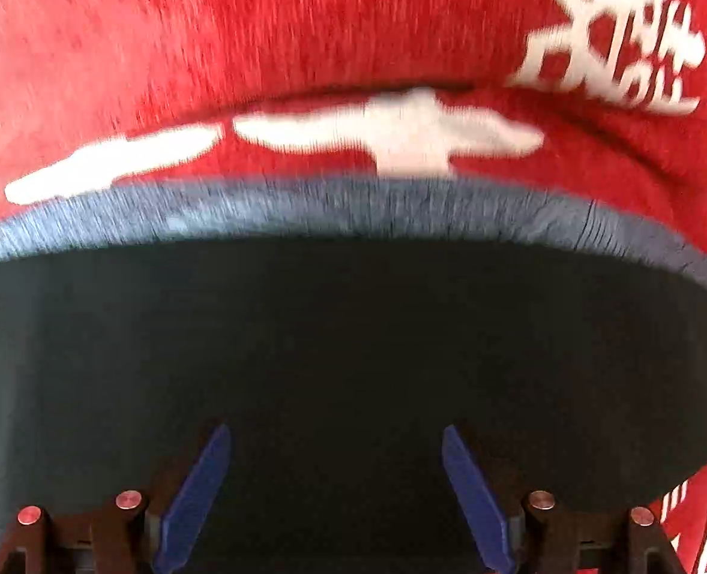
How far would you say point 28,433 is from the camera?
0.118 metres

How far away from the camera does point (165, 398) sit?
13.4cm

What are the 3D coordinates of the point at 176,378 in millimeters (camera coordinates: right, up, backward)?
(-74, -38, -138)

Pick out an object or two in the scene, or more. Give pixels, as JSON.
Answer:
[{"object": "pants", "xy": [308, 374]}, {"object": "blue-grey waistband", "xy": [308, 206]}, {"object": "red blanket", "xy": [212, 38]}]

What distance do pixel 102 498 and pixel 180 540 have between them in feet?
0.294

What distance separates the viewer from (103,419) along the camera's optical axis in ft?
0.417

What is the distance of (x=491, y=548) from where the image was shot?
0.210ft

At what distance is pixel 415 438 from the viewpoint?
0.438 feet

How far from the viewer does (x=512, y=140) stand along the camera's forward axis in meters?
0.202

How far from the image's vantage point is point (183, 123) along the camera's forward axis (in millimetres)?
183

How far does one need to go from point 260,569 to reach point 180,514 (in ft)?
0.210

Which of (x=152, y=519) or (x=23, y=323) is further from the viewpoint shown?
(x=23, y=323)

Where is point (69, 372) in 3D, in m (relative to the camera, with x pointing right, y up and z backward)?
(-0.136, -0.038, -0.134)

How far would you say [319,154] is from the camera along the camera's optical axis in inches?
7.22

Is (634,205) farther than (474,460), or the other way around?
(634,205)

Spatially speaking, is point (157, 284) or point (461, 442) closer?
point (461, 442)

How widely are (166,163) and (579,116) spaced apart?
0.276m

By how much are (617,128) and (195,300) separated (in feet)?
1.017
